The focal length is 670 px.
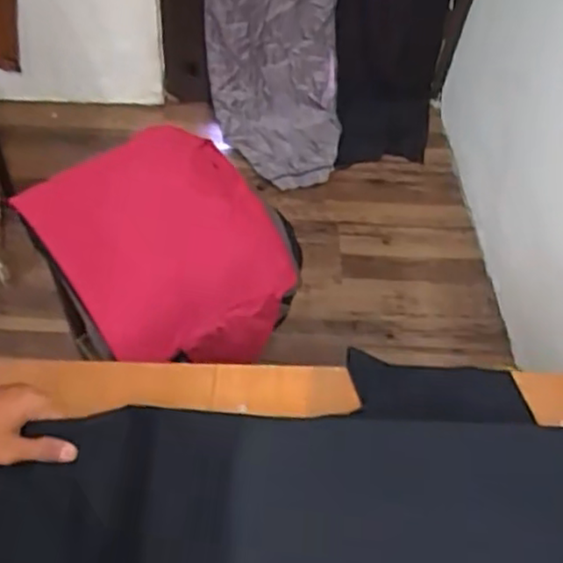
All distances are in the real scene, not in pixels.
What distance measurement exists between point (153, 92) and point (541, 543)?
182.6 cm

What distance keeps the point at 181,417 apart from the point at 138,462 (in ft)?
0.20

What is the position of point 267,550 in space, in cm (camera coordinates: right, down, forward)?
(-1.6, 23.9, 65.7)

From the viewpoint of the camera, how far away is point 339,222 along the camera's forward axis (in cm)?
194.5

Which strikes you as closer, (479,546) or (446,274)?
(479,546)

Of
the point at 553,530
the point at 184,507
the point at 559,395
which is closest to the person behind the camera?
the point at 553,530

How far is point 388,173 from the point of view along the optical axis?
2105 mm

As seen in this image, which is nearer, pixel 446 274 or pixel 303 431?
pixel 303 431

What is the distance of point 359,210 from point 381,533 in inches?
55.51

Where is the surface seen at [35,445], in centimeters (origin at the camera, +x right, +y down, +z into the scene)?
(-23.6, 15.2, 65.6)

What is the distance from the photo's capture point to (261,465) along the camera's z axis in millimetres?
668

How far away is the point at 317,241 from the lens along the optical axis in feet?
6.19

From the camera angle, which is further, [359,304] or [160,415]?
[359,304]

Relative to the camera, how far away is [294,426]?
66.3 centimetres

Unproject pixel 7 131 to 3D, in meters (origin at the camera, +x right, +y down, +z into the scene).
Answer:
(-0.907, -0.498, 2.118)

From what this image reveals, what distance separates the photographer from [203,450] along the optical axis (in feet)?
2.21

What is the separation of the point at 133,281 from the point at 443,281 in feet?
3.02

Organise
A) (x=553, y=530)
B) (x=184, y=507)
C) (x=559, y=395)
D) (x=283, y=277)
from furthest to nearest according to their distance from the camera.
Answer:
(x=283, y=277)
(x=559, y=395)
(x=184, y=507)
(x=553, y=530)

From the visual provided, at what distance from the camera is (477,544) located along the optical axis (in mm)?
619

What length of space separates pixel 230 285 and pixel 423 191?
1.07 m

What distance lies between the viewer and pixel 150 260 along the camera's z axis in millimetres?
1263

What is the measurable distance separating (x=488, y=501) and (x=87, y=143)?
1809mm

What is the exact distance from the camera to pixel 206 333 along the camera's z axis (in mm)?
1170
